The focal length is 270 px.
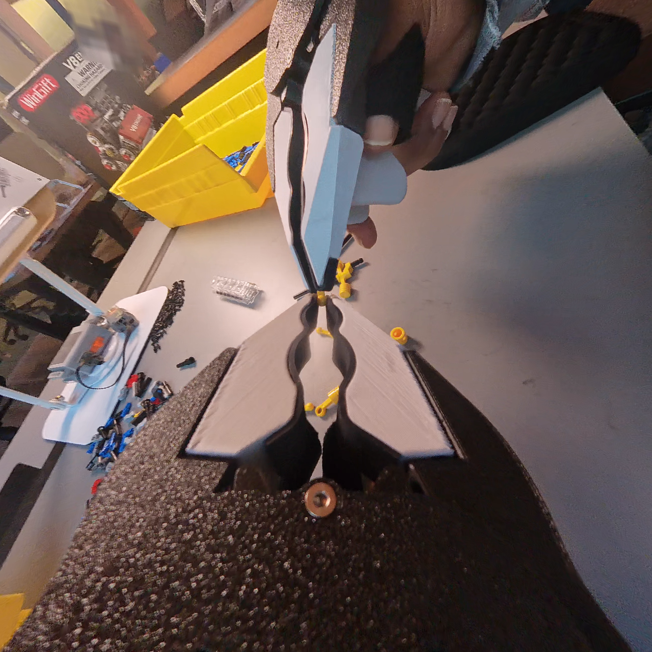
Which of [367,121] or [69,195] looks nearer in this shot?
[367,121]

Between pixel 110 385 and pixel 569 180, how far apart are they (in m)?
0.51

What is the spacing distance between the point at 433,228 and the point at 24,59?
17.003 feet

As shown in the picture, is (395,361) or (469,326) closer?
(395,361)

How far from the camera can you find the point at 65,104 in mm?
471

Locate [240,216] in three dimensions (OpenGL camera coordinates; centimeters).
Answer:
(-13.1, 16.8, -42.0)

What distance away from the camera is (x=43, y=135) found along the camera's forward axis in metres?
0.47

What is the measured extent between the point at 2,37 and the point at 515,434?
5.29 m

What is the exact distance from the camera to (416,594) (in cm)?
4.1

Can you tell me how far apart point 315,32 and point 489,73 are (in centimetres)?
24.2

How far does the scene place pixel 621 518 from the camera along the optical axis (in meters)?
0.11

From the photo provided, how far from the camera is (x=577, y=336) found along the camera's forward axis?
14.8 cm

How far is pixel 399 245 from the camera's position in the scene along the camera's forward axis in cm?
24.0

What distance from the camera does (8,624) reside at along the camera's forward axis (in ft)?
0.66

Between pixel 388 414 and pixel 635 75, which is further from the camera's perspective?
pixel 635 75

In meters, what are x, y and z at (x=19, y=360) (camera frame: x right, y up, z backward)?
(-3.236, -0.367, -2.885)

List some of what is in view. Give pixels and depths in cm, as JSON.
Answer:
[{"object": "grey table", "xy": [494, 282], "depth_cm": 18.4}, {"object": "white tray", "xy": [106, 352], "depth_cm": 38.6}]

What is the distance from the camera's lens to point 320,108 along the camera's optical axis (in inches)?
4.50
